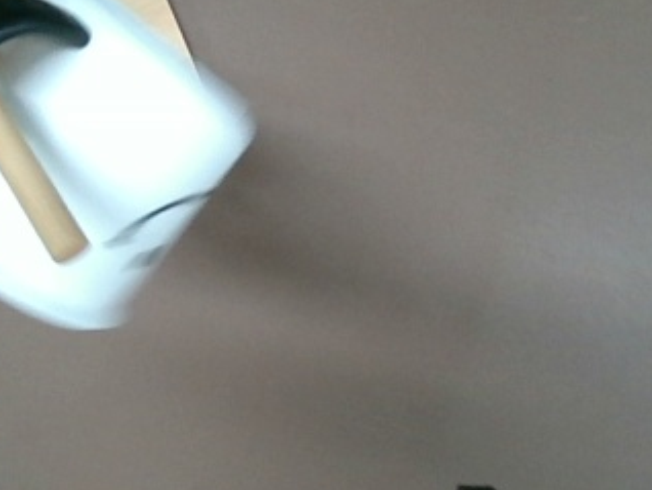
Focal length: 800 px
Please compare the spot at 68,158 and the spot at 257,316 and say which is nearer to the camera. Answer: the spot at 68,158
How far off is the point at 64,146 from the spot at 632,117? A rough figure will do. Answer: around 446 millimeters
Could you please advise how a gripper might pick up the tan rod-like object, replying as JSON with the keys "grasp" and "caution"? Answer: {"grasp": "close the fingers across its narrow width, on opposite long sides", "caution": "approach slowly and avoid bumping the white object beside it"}
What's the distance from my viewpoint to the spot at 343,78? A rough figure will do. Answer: around 531 millimeters
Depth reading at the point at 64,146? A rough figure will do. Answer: around 233 millimeters
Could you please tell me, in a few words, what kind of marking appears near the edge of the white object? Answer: A thin, dark curved line.
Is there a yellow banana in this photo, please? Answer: No, there is no banana in view.
